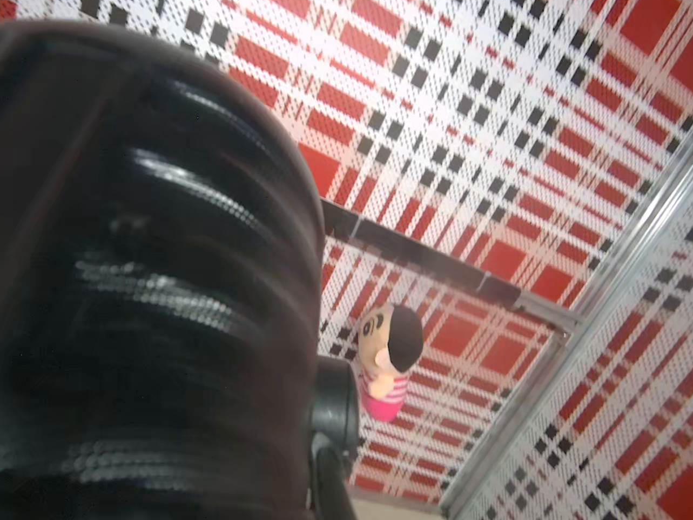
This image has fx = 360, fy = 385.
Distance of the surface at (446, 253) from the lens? About 63.5 centimeters
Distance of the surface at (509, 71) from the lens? About 57.2 centimeters
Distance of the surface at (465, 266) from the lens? About 61.3 centimeters
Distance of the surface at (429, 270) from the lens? About 59.8 centimeters
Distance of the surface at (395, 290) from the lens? About 63.3 centimeters
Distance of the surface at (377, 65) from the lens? About 51.2 centimeters
